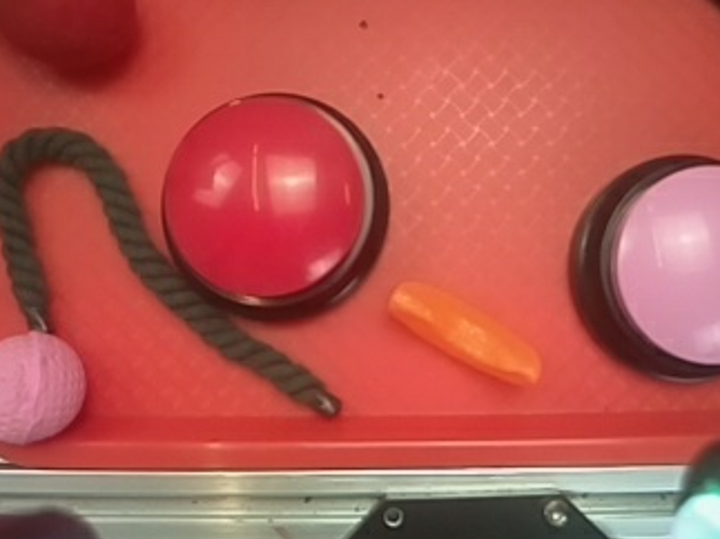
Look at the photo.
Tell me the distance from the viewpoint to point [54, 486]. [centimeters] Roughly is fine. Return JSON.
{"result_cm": 29}
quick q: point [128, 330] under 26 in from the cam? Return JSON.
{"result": true}
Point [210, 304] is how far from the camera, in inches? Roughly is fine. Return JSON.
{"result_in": 11}
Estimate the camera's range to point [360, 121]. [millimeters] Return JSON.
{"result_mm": 295}
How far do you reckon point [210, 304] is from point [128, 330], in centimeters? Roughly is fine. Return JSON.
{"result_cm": 4}
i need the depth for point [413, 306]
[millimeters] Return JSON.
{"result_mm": 269}
